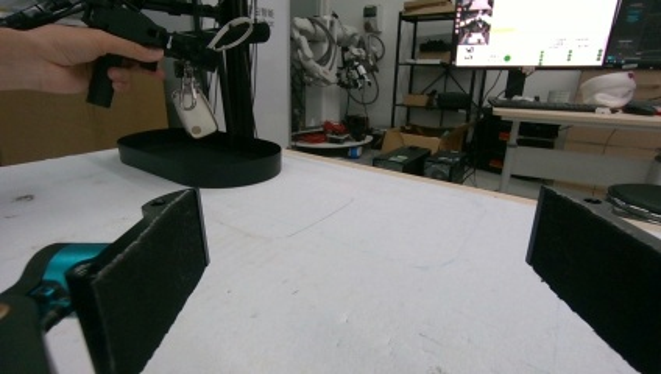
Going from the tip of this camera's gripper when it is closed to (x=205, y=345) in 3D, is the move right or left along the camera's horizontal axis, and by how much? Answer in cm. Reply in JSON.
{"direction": "left", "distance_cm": 7.7}

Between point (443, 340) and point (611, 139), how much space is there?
2304 millimetres

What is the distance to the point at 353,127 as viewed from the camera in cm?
344.5

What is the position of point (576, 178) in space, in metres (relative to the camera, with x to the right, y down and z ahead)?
(1.161, -0.038, 1.588)

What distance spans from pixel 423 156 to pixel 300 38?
1653 millimetres

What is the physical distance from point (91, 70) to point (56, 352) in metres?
0.323

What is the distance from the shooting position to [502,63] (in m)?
1.521

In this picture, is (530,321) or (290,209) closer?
(530,321)

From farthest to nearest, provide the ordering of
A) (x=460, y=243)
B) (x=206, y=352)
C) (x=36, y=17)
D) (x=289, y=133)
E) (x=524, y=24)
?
(x=289, y=133)
(x=524, y=24)
(x=36, y=17)
(x=460, y=243)
(x=206, y=352)

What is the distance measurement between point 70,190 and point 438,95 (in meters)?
2.840

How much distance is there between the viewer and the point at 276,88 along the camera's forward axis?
241.9 centimetres

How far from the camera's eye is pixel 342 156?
124.47 inches

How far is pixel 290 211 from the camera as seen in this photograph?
356 mm

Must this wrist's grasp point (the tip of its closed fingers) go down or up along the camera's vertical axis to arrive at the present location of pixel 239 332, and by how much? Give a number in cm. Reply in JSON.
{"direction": "down", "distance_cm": 7.7}

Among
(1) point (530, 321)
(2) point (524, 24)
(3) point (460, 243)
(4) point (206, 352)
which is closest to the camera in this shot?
(4) point (206, 352)

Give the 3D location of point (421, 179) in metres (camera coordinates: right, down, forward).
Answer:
(0.124, -0.009, 0.461)

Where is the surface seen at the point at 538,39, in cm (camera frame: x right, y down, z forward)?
(88.6, -62.5, 143.0)

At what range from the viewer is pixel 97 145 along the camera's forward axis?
61.71 inches

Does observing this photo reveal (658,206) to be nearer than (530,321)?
No

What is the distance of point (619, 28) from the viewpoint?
52.27 inches

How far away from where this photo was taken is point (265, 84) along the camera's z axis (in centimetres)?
234.8

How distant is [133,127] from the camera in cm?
168.0

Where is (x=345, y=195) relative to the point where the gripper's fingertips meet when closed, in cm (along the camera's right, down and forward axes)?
(0.9, 0.4, 28.9)

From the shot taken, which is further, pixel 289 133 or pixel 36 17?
pixel 289 133

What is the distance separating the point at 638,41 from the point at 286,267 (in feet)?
5.753

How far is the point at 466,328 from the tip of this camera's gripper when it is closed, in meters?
0.136

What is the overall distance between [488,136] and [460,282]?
8.890 ft
